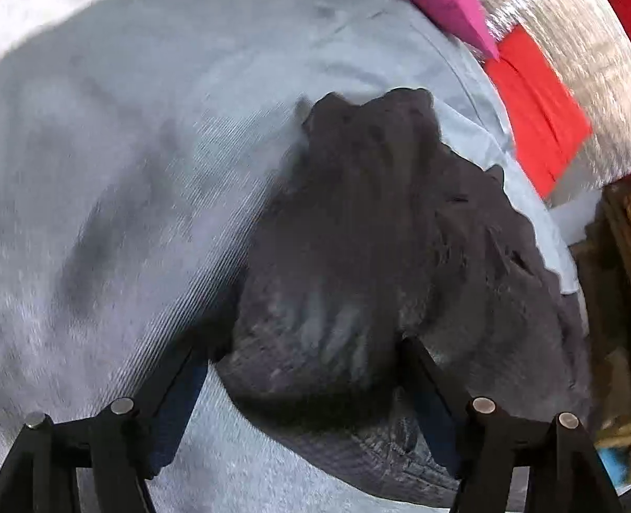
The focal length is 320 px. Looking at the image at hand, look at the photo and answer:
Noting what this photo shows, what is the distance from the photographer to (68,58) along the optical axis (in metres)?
0.118

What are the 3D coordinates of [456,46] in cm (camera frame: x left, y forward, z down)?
(-23.0, 39.6, -33.4)

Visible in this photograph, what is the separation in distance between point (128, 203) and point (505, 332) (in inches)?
7.20

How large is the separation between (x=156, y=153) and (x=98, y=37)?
115 mm

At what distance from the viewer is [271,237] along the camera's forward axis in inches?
4.80

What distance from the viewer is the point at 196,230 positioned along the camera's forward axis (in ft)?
0.417

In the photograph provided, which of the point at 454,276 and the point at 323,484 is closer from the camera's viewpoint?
the point at 323,484

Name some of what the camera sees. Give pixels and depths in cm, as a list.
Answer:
- dark garment [380,265]: 12.9 cm
- grey sheet [93,213]: 10.6 cm

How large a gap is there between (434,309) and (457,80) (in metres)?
0.432

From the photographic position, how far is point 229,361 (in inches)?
4.06

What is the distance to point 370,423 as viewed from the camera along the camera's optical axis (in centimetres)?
10.2

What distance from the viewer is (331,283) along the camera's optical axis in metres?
0.117

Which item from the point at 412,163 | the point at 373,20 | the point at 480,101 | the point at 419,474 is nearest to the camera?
the point at 419,474

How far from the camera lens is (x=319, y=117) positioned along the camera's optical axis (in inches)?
7.30

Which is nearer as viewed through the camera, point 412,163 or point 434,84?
point 412,163

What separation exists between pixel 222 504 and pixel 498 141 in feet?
1.961

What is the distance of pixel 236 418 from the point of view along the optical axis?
11.0 centimetres

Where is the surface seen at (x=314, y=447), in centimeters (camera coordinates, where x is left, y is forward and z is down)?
(0.0, 10.4, 7.1)
